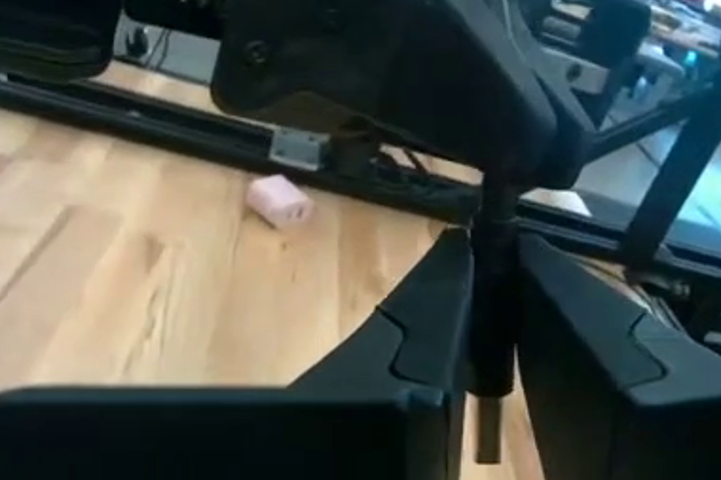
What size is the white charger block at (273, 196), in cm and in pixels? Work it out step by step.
Physical span ≈ 5.6 cm
Edges: (254, 180), (302, 221)
Span in pixels = √((302 - 254)² + (221 - 180)²) = 63 px
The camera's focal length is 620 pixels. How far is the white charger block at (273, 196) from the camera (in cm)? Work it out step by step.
Depth = focal length · physical span / span in pixels = 620 · 5.6 / 63 = 55.1 cm
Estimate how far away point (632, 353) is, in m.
0.064
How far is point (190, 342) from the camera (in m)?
0.396
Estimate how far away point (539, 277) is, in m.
0.087
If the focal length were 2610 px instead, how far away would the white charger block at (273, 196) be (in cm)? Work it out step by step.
Depth = focal length · physical span / span in pixels = 2610 · 5.6 / 63 = 232.0 cm
